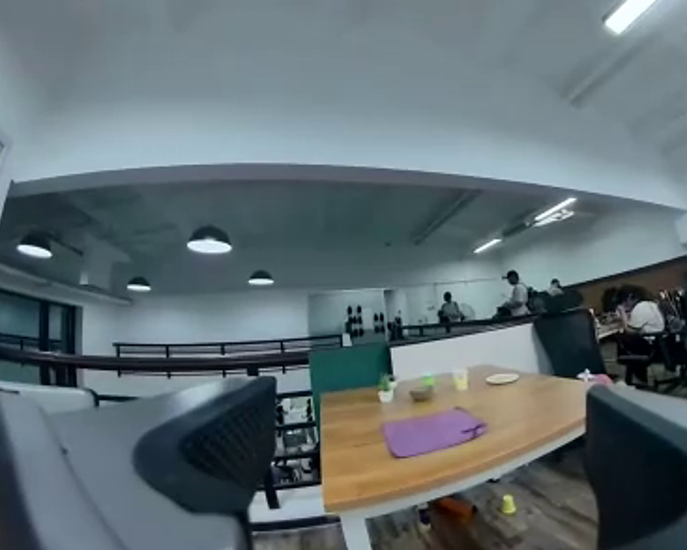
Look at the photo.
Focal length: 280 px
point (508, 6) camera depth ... 1.557 meters
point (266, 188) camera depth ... 4.413 meters
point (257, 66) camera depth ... 1.943 meters
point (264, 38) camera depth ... 1.984 meters
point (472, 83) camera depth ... 2.154 meters
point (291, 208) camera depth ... 5.128 meters
